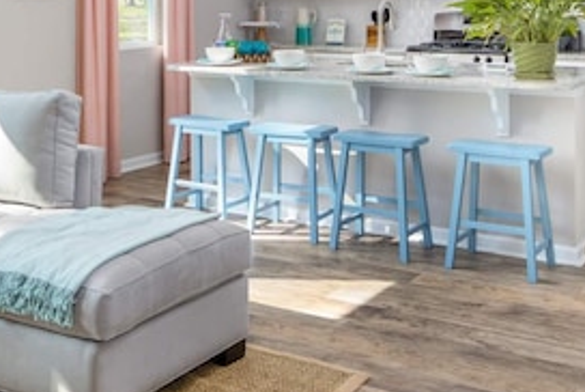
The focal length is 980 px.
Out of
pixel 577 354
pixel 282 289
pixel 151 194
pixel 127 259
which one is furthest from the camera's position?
pixel 151 194

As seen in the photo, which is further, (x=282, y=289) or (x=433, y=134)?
(x=433, y=134)

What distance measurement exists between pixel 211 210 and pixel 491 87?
6.34 ft

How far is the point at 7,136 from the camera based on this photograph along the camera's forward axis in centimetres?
387

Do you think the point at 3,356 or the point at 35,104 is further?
the point at 35,104

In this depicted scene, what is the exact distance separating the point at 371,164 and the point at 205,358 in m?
2.44

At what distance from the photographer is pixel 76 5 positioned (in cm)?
662

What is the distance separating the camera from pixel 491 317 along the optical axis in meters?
4.13

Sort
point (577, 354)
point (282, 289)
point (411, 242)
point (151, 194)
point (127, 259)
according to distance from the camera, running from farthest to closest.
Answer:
point (151, 194)
point (411, 242)
point (282, 289)
point (577, 354)
point (127, 259)

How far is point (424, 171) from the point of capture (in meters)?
5.40

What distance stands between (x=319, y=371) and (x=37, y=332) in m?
1.03

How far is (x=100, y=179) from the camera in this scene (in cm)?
404

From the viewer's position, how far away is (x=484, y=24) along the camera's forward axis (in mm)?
4932

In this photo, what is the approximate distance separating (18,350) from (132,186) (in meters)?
3.84

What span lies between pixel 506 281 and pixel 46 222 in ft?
7.48

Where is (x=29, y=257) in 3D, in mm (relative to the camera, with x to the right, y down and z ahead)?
(-803, 189, 2932)

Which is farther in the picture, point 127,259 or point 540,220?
point 540,220

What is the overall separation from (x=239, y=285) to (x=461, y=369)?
0.82 metres

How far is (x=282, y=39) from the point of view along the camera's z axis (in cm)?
861

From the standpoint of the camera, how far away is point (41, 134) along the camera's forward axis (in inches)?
152

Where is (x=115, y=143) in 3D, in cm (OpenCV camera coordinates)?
(-128, -38, 696)

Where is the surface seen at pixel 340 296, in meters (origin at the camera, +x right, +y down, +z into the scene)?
(0.20, 0.43, 4.36)

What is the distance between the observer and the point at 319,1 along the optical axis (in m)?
8.45
